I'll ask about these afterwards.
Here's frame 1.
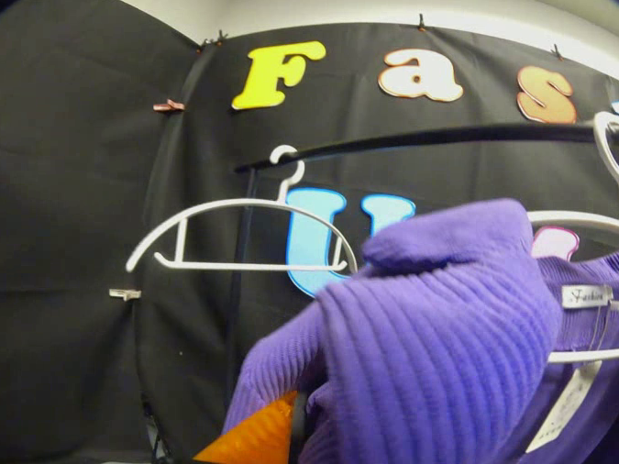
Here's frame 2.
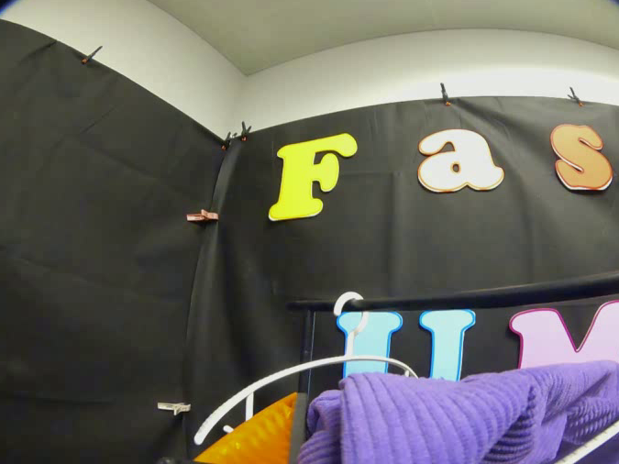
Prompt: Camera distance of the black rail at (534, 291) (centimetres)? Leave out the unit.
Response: 17.3

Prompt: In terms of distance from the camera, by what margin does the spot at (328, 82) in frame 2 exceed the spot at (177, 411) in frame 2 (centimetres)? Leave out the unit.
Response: 95.0

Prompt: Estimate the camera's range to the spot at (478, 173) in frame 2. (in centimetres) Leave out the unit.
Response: 68.1

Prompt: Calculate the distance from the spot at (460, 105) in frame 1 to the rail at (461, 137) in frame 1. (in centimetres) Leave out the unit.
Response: 60.0

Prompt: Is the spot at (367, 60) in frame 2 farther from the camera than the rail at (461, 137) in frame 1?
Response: yes

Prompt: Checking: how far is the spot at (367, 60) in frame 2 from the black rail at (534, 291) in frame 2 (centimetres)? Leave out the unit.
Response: 193.9

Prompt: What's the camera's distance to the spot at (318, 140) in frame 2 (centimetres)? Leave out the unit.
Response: 100.0

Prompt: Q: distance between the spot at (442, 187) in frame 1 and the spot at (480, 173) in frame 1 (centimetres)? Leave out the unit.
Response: 10.9

